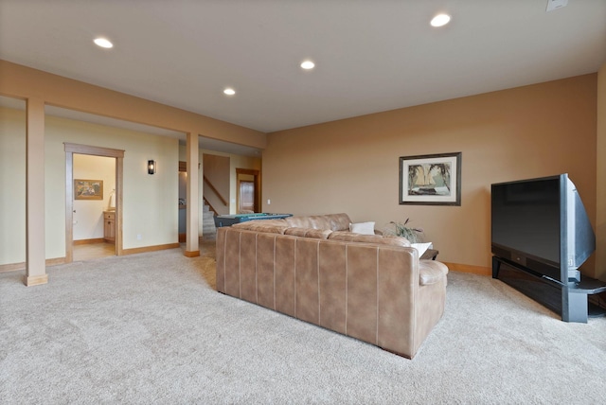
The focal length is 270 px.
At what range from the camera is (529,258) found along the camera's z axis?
9.99 feet

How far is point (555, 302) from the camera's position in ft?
9.75

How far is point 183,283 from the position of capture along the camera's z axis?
362cm

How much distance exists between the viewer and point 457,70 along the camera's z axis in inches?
133

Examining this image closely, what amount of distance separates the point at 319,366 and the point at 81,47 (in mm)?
3906

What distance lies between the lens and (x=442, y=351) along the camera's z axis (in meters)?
2.02

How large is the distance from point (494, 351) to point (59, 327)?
359 cm

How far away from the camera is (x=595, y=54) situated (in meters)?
3.01

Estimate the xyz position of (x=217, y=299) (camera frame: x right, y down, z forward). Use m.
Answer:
(-0.97, 1.10, 3.04)

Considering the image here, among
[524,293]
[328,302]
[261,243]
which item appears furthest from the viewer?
[524,293]

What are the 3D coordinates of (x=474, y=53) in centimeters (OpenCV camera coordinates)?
(191, -166, 299)

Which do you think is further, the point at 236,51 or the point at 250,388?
the point at 236,51

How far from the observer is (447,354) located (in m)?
1.98

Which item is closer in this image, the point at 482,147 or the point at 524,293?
the point at 524,293

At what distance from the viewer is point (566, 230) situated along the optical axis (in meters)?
2.55

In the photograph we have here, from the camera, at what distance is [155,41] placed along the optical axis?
109 inches

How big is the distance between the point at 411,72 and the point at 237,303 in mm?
3513

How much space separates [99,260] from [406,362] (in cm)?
540

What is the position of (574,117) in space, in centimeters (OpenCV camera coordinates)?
(360, -112, 357)

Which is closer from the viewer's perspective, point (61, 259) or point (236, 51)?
point (236, 51)

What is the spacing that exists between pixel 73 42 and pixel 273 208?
4.62 meters

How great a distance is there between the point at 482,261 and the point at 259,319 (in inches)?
141

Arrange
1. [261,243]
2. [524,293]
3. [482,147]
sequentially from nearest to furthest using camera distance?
[261,243] → [524,293] → [482,147]
